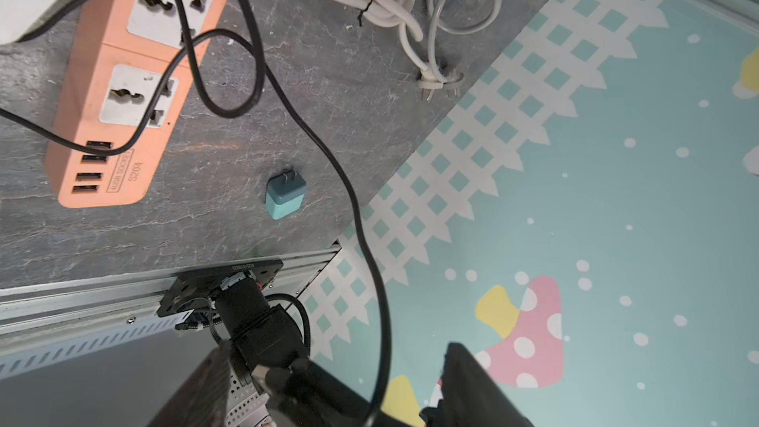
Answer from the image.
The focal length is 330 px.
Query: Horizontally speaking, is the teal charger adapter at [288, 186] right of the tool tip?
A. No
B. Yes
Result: A. No
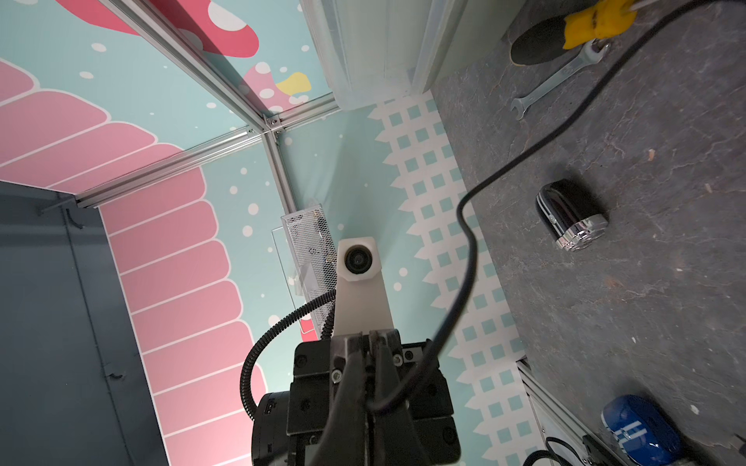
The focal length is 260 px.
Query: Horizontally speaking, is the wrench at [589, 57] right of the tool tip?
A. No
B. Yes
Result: B. Yes
